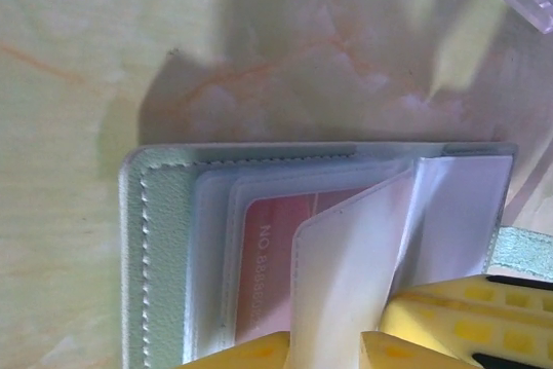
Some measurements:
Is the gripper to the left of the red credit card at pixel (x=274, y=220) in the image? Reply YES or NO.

NO.

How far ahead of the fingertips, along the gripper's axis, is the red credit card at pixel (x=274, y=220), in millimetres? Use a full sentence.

For the fingertips to be even with the red credit card at pixel (x=274, y=220), the arm must advance 12 millimetres.

